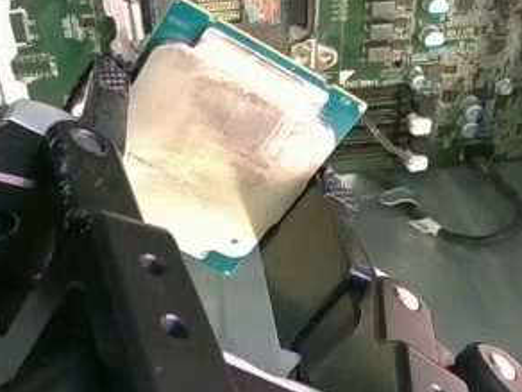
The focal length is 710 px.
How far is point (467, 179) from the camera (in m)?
0.340
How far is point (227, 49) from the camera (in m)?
0.134
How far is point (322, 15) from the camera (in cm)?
30.6
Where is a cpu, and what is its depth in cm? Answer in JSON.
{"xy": [229, 149], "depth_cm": 14.4}
